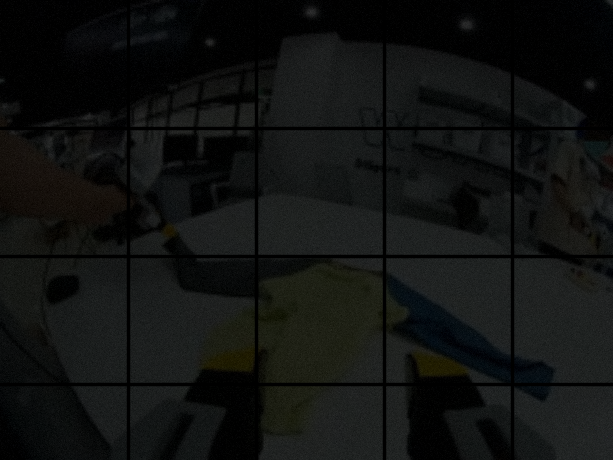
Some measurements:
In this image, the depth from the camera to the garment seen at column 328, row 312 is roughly 0.31 m.
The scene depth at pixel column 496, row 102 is 1.43 m.
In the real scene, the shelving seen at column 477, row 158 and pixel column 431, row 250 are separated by 1.59 m, point to point.
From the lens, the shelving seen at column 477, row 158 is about 1.61 m away.
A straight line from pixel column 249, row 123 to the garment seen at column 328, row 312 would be 3.81 m long.
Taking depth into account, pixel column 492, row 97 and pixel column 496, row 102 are 0.05 m apart.
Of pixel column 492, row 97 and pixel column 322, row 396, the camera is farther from pixel column 492, row 97.
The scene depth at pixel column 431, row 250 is 0.66 m.
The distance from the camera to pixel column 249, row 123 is 3.51 m.
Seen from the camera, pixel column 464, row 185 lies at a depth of 2.24 m.
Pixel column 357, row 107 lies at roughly 2.48 m from the camera.
